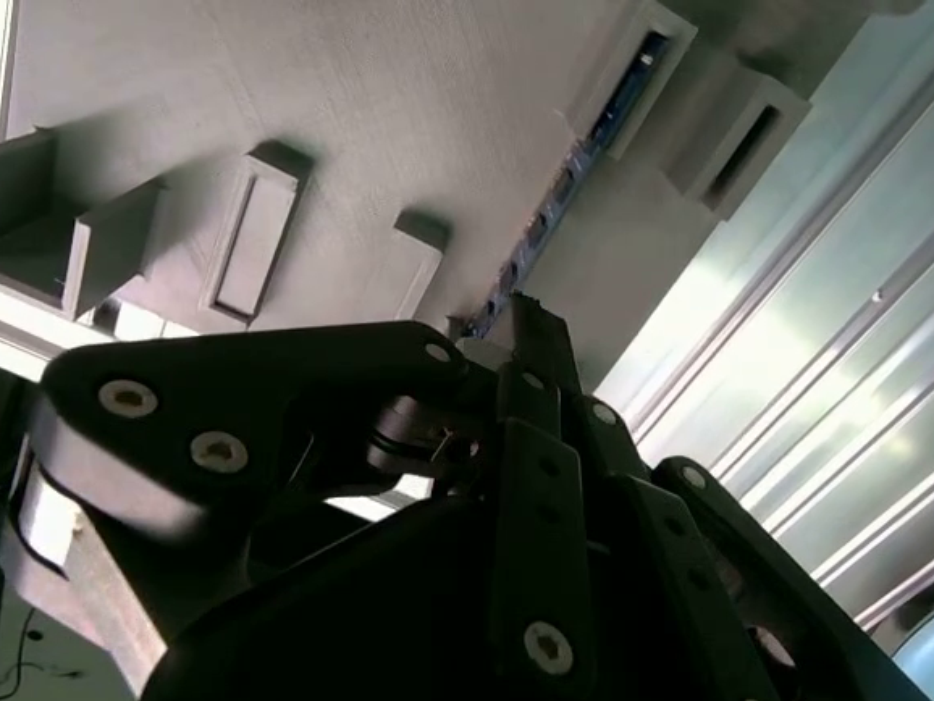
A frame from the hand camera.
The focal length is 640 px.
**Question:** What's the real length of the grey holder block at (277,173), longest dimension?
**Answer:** about 6 centimetres

